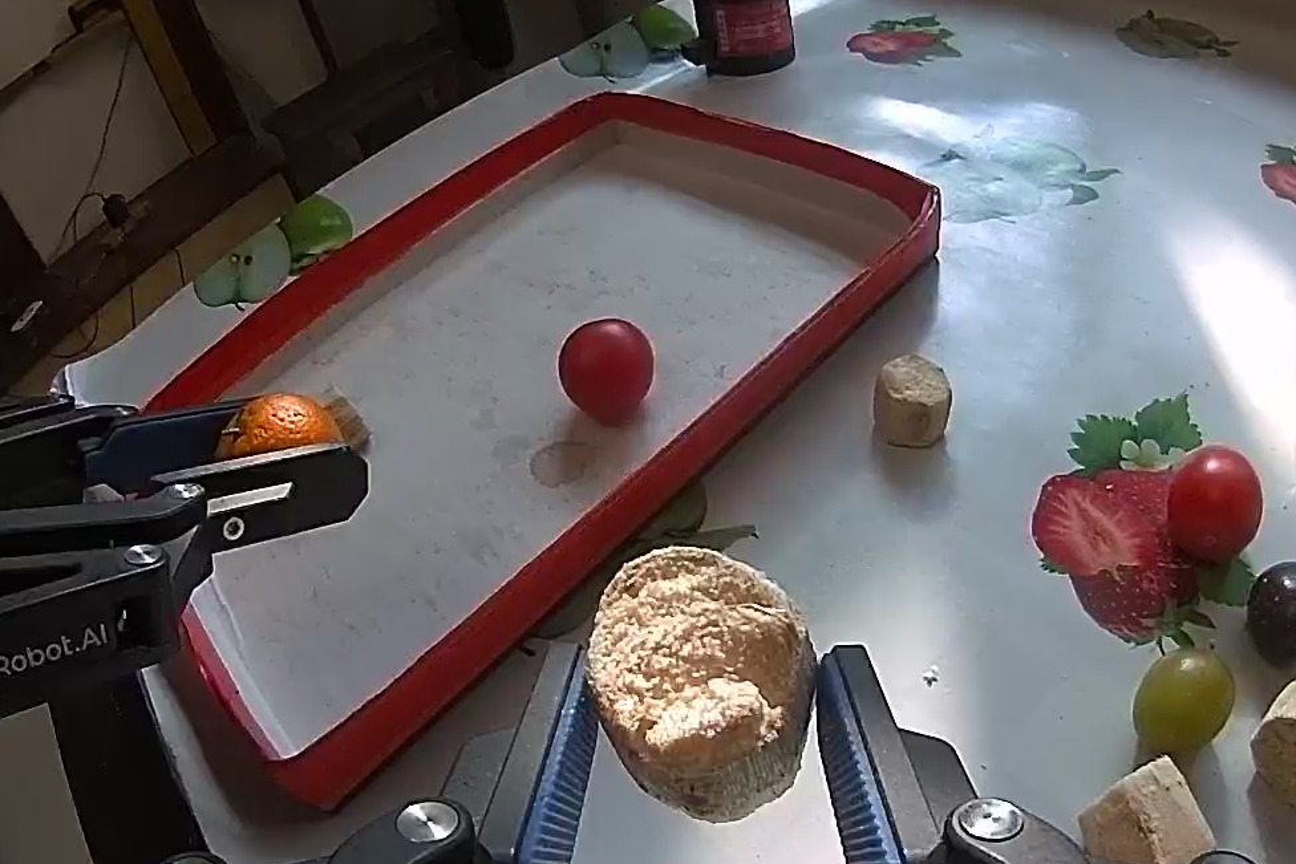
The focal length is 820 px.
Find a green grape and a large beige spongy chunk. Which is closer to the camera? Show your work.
Green grape: at (1182, 698), depth ≈ 16.3 cm
Large beige spongy chunk: at (697, 681), depth ≈ 10.8 cm
Comparison: 10.8 < 16.3
Answer: large beige spongy chunk
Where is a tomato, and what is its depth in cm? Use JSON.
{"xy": [1215, 502], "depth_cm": 19.2}
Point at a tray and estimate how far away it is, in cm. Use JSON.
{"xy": [788, 366], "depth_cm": 25.8}
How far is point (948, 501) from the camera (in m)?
0.24
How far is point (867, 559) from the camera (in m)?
0.23
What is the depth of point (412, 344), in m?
0.32
